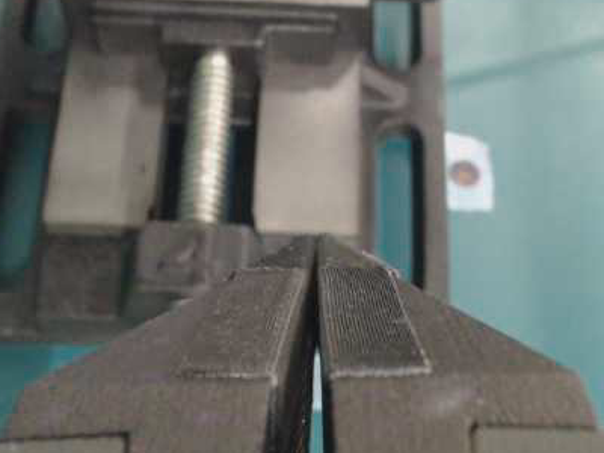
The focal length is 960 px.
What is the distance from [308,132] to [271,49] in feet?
0.099

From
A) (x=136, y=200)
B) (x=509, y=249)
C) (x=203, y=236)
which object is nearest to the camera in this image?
(x=203, y=236)

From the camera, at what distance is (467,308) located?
12.36 inches

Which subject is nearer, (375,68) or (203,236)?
(203,236)

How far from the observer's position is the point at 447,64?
13.92 inches

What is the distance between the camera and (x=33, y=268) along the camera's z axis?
0.307 m

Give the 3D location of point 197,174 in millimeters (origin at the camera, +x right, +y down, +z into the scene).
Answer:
(-31, -15, 286)

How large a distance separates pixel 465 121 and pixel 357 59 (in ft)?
0.168

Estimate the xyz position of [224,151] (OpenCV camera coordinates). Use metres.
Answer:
(-0.024, -0.023, 0.294)

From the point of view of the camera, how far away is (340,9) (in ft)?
0.977

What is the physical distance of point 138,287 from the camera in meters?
0.262

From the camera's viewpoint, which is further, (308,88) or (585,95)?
(585,95)

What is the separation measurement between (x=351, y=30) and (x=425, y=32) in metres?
0.047

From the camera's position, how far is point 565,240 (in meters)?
0.324

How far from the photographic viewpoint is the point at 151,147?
301 mm

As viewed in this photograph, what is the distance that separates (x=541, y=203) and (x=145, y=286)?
144 mm

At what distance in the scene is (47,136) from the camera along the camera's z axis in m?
0.336

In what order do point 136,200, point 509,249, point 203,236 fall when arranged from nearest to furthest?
point 203,236, point 136,200, point 509,249

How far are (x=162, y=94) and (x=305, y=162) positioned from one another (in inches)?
2.03

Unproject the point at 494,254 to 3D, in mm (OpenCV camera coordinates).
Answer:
(65, 9, 321)

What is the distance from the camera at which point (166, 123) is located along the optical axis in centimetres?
31.0

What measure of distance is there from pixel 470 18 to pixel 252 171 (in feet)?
0.362
